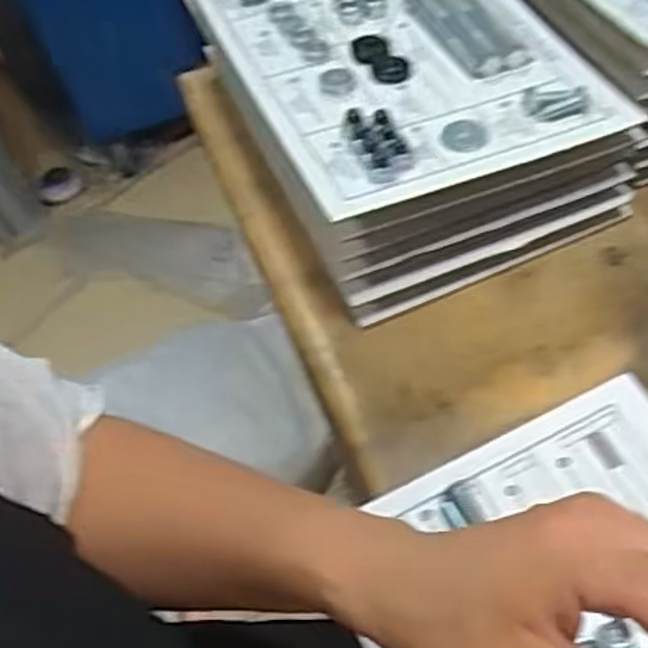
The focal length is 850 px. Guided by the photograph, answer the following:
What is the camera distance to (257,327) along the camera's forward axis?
4.881ft

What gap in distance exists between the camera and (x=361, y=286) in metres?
0.584

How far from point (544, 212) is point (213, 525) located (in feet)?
1.161

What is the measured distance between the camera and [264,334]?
147.9 cm

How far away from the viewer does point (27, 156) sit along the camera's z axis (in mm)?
2080

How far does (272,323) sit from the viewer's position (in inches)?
57.56

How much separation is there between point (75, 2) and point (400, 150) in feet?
4.784

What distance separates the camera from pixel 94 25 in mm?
1815

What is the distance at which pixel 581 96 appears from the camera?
0.558m

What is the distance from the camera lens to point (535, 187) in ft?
1.853

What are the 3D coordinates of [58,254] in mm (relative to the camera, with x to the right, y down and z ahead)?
(-495, -131, 1774)

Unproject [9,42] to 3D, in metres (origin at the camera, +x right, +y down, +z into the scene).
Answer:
(-0.640, -0.589, 1.972)

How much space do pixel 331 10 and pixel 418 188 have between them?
0.751 ft

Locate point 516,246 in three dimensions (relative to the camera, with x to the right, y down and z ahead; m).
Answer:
(0.141, -0.056, 0.603)

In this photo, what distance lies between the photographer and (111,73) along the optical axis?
1875 mm

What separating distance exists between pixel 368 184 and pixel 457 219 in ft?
0.246

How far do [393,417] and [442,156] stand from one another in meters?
0.172

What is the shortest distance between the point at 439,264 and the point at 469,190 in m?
0.070
